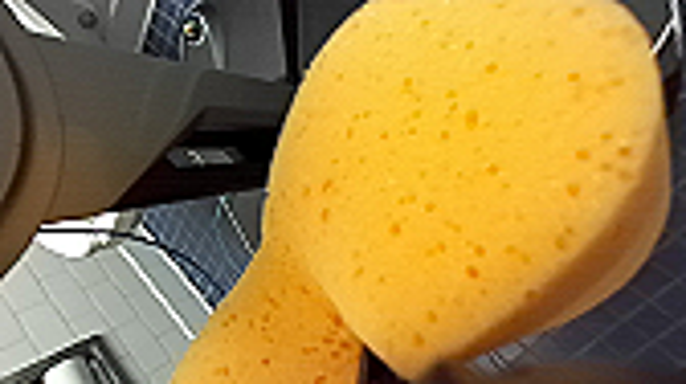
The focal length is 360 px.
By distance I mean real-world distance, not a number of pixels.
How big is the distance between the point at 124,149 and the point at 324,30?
42.5 cm

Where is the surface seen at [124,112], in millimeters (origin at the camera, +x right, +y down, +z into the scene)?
(-93, -37, 158)

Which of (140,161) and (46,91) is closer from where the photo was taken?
(46,91)

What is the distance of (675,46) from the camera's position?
0.307m

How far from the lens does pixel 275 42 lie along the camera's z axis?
1.714ft

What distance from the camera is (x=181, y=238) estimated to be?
1.096m

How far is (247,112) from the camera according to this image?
0.226 metres

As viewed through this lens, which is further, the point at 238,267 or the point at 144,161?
the point at 238,267

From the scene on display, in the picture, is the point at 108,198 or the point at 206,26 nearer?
the point at 108,198

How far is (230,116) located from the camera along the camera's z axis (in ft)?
0.709

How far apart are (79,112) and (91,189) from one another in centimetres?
3.2

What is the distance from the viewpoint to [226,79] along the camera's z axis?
21.7cm

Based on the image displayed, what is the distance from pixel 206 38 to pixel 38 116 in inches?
21.46

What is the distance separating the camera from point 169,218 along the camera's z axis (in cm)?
110.6

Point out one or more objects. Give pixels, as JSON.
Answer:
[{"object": "sponge", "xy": [459, 194]}, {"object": "dark blue floor tiles", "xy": [622, 316]}]

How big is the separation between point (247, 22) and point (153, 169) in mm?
456

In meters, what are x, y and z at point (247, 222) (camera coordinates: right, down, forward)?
(-0.137, 0.044, 0.566)

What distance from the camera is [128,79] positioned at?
6.38 inches
